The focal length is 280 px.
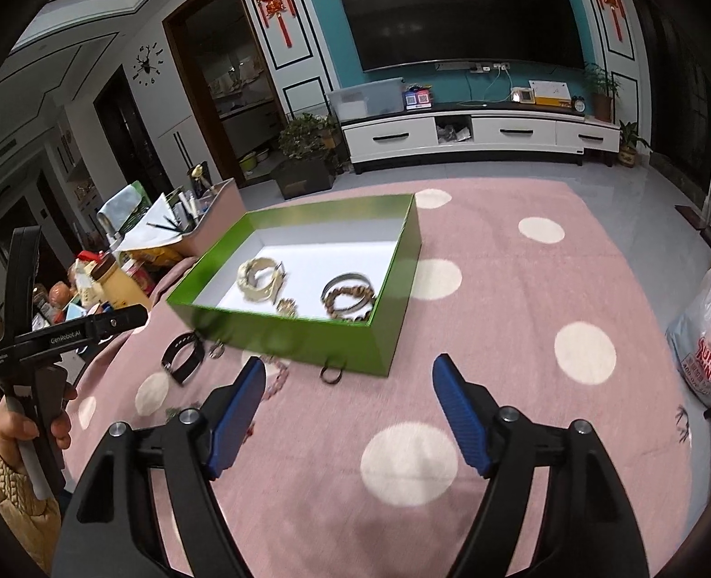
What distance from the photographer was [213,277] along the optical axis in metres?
0.368

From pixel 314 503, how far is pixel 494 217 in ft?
1.361

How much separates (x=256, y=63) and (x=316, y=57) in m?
2.278

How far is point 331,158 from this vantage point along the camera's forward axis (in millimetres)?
1782

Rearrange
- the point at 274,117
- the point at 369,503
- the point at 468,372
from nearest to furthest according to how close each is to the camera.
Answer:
the point at 369,503, the point at 468,372, the point at 274,117

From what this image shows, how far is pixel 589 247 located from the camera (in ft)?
0.893

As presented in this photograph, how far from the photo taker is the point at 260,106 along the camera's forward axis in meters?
2.985

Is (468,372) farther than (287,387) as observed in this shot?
No

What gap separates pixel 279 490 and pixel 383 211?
0.331 metres

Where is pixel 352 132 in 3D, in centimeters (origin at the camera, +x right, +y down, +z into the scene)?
(-1.7, -101.9, 161.0)

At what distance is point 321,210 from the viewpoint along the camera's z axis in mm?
378

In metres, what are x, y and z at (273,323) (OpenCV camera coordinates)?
(-0.070, 0.029, 0.228)

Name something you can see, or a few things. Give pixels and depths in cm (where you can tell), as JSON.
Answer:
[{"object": "black band", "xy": [183, 357]}, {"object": "dark ring", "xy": [332, 373]}, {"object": "cream watch", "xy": [260, 274], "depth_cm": 40.6}, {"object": "plastic bag", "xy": [699, 337]}, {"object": "green box", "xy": [310, 342], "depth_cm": 23.2}, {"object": "wooden bead bracelet", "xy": [350, 299]}]

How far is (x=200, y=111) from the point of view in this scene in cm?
193.4

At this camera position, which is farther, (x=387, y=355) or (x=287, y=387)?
(x=287, y=387)

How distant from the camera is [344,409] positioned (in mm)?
223

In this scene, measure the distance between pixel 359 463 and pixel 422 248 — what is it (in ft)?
0.877

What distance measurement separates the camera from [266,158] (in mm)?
3215
